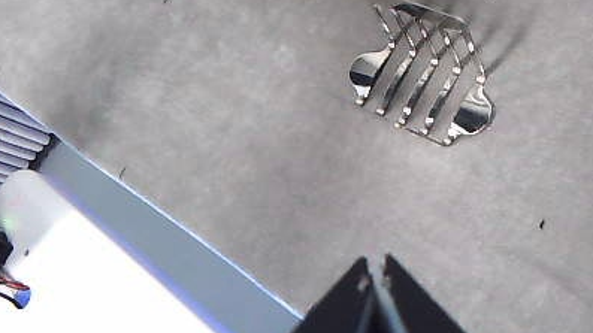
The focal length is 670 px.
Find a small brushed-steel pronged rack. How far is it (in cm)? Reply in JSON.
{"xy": [429, 41], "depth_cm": 47.6}
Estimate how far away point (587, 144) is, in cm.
40.8
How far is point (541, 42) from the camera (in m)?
0.441
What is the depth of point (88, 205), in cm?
57.3
